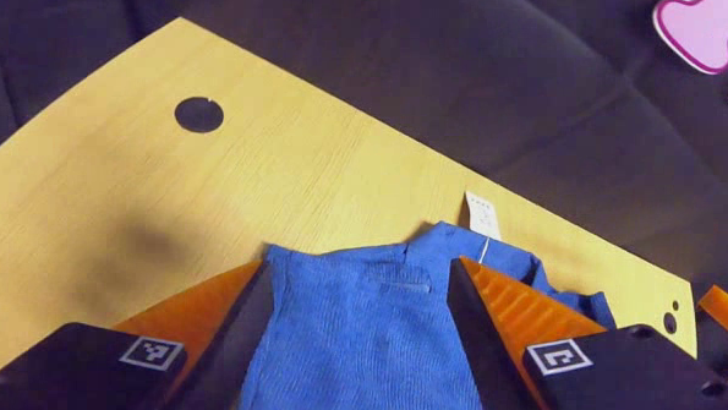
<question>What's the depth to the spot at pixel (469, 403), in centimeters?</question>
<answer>34.3</answer>
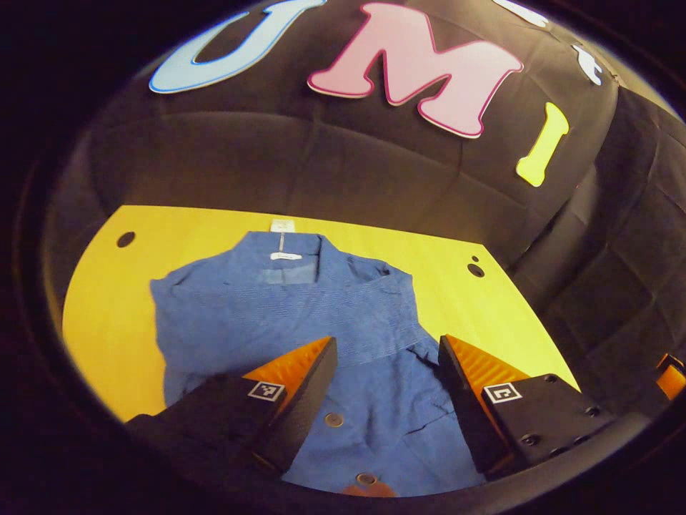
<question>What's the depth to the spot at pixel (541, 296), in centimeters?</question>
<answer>68.3</answer>
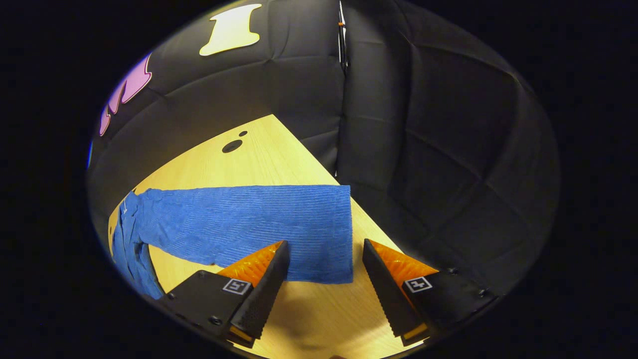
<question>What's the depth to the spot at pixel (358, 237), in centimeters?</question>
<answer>14.5</answer>
